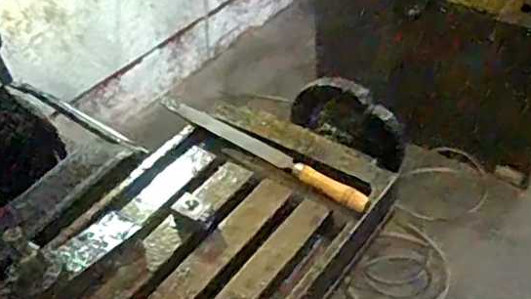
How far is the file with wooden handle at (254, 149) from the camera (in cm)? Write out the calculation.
Edge pixels: (165, 102), (368, 208)
True size ≈ 24.3 cm
Size in the image = √((368 - 165)² + (208 - 102)²) = 229 px
Focal length ≈ 600 px
Depth = focal length · true size / size in the image = 600 · 24.3 / 229 = 63.7 cm
